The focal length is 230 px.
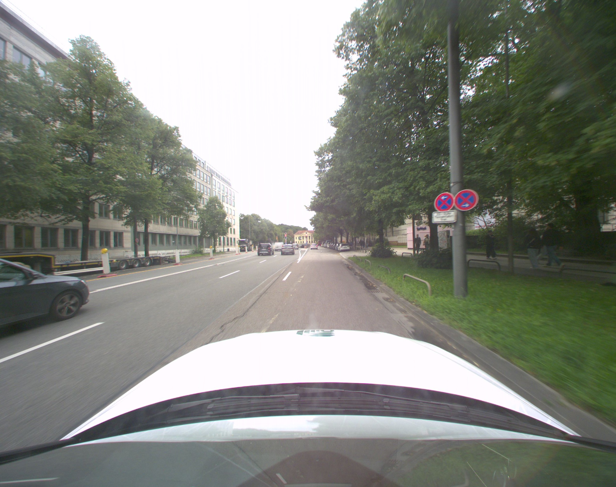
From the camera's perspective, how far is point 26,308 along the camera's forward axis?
414cm

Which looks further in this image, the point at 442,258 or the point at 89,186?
the point at 89,186

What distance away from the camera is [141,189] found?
19.3m

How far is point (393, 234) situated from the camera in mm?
60144

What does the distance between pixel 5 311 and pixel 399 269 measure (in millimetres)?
10833

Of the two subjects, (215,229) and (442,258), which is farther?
(215,229)

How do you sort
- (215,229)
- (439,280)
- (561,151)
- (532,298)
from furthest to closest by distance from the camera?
(215,229)
(439,280)
(532,298)
(561,151)

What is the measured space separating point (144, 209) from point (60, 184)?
5879 mm

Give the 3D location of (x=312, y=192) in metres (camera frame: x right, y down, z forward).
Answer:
(0.05, -3.76, 17.86)

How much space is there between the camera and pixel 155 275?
38.7 feet

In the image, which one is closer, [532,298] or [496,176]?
[532,298]

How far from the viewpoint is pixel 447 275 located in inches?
320

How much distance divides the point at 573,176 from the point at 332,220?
1440 inches

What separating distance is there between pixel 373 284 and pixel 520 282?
13.8 feet

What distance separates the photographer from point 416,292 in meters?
5.65

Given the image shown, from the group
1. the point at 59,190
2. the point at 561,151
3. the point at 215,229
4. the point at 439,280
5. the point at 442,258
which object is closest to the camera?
the point at 561,151

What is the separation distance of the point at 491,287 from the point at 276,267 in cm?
1145

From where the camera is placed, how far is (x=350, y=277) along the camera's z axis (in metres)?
10.2

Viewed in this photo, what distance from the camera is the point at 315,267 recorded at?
14.9 meters

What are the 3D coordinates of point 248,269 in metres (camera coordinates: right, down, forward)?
(-3.97, 1.65, 14.38)

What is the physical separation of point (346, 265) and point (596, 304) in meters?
11.9

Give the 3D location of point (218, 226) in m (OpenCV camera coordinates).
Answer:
(-18.57, -3.14, 45.62)

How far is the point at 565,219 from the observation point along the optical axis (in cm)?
1491
